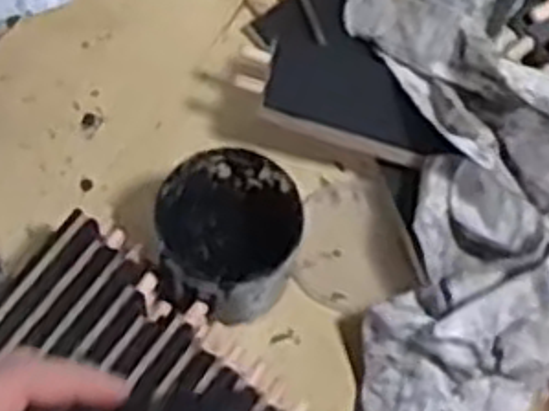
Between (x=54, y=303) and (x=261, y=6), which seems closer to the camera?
(x=54, y=303)

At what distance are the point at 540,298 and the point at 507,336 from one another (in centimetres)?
3.4

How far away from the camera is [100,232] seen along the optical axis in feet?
1.996

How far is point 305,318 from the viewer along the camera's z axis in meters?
0.651

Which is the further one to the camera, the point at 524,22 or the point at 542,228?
the point at 524,22

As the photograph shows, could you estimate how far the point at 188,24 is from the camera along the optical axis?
0.718 m

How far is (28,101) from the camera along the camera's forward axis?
2.241 ft

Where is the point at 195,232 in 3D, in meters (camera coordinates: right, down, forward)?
(-0.047, 0.016, 0.652)

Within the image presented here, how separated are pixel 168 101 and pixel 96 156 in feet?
0.192

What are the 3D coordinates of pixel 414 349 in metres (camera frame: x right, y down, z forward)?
(0.077, 0.080, 0.613)

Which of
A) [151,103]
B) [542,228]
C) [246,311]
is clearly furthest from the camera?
[151,103]

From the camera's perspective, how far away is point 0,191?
26.06 inches

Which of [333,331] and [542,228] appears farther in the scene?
[333,331]

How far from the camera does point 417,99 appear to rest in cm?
64.0

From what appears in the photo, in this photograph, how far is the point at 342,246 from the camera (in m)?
0.659

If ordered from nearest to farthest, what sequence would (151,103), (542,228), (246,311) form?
(542,228) → (246,311) → (151,103)

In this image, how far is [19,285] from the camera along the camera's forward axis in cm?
58.5

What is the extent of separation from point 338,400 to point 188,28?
10.28 inches

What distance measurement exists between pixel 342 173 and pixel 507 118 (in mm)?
109

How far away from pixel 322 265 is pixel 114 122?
0.524ft

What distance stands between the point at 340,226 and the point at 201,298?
4.16 inches

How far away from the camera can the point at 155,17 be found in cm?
71.8

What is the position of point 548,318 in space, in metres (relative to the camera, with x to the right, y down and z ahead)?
(0.138, 0.057, 0.564)
